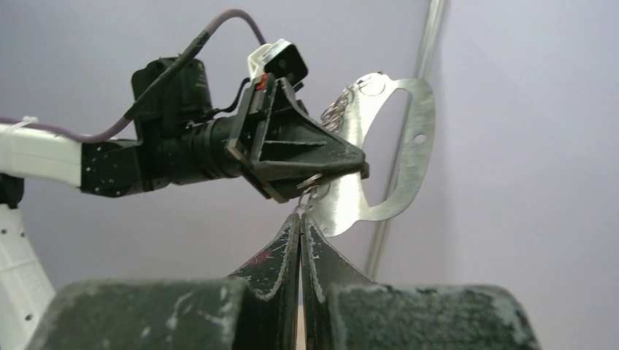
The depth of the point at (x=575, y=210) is 23.0in.
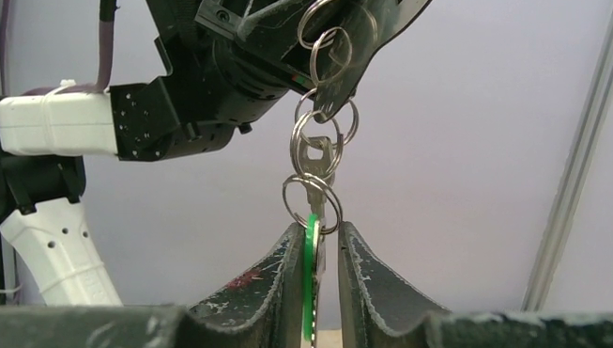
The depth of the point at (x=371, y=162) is 28.7in.
